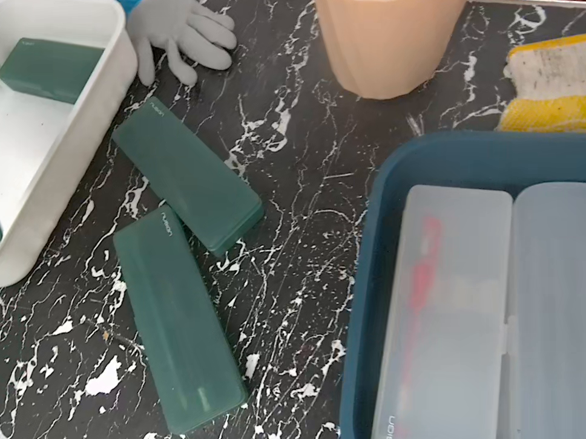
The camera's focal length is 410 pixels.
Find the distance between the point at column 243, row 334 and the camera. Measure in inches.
Close to 14.2 inches.
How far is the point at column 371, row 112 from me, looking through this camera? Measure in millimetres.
Close to 443 millimetres.
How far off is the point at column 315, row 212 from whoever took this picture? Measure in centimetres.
Approximately 40.3 centimetres.
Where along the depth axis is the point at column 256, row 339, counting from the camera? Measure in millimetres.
Approximately 358 millimetres.
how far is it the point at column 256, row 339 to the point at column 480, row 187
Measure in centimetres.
Around 21.4 centimetres, point to point.
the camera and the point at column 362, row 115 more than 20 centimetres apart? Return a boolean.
True
